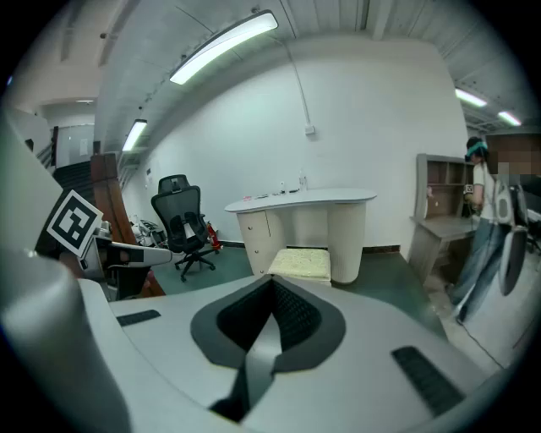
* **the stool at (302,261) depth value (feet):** 2.4
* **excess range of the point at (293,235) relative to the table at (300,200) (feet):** 2.2
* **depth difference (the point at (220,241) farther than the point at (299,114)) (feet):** 3.1
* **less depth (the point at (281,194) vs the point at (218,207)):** point at (281,194)
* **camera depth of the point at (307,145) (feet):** 3.8
